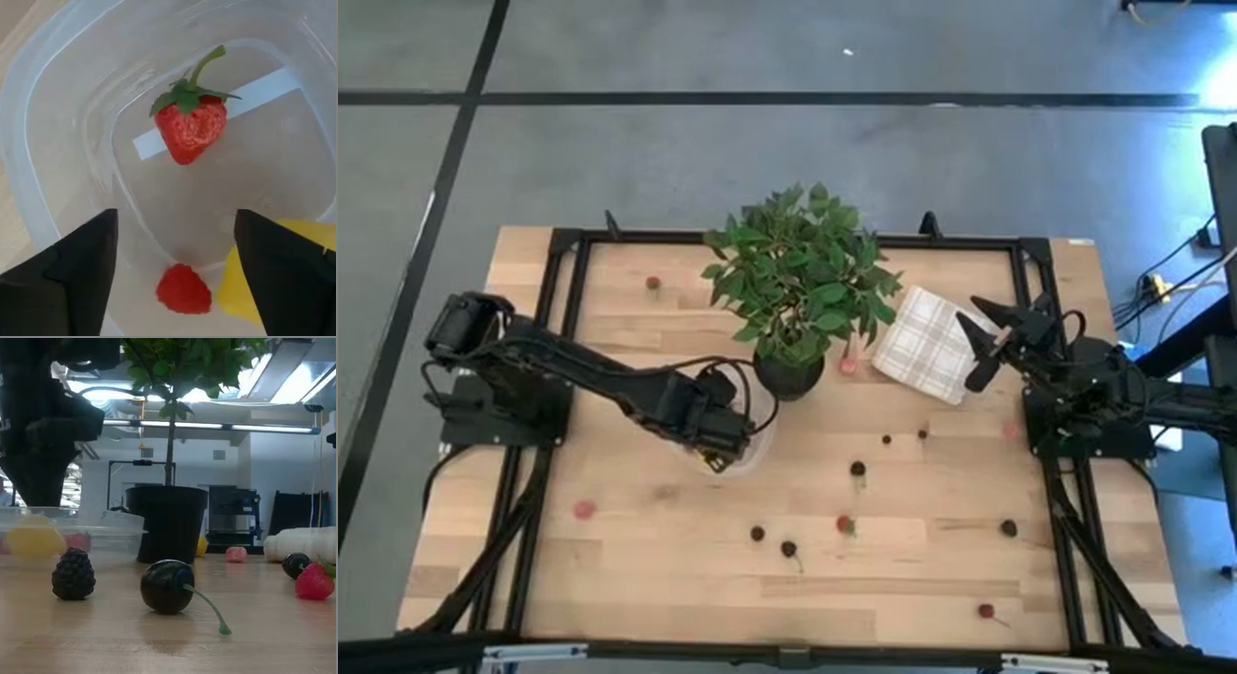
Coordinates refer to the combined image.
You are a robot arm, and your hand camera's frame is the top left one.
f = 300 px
Would a ruler show the raspberry at (183, 289) as wider than 6 cm? (yes/no)

no

Could you work out the distance between the strawberry at (189, 126) and the raspberry at (183, 289)? Reply in plain English.

The distance of the strawberry at (189, 126) from the raspberry at (183, 289) is about 8.6 cm.

depth from camera for the raspberry at (183, 289)
Reply in plain English.

The raspberry at (183, 289) has a depth from the camera of 15.8 cm.

What is the depth value of the strawberry at (189, 126)? Reply in plain English.

The depth of the strawberry at (189, 126) is 13.0 cm.

